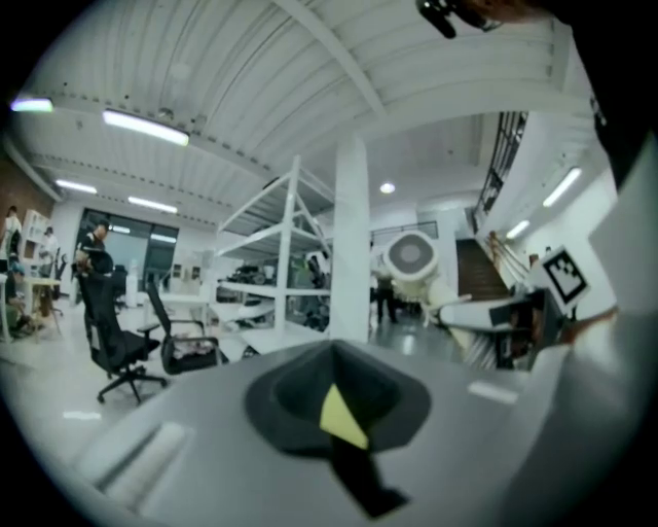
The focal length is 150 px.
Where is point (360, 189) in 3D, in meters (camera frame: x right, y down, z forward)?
(0.264, -0.647, 1.269)

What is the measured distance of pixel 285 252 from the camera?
91.8cm

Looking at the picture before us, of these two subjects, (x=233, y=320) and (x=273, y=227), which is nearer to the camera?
(x=273, y=227)

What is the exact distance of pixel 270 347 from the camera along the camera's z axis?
0.978 m

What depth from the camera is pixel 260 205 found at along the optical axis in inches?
58.99

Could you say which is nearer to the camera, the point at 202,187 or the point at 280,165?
the point at 280,165

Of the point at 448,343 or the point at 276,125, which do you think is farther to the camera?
the point at 448,343

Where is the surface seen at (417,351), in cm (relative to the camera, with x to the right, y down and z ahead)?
(108.1, 108.4, 161.4)

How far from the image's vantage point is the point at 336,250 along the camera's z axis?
4.054 feet

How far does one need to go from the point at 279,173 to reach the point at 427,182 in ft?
20.022

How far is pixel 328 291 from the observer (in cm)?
124.5

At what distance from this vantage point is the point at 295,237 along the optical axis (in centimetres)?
119.5

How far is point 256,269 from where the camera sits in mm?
1881

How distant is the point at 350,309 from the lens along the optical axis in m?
1.106

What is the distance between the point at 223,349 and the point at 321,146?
115.19 inches

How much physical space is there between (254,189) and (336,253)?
2.719 m

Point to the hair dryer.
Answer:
(411, 256)

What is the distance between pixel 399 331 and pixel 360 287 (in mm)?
1888
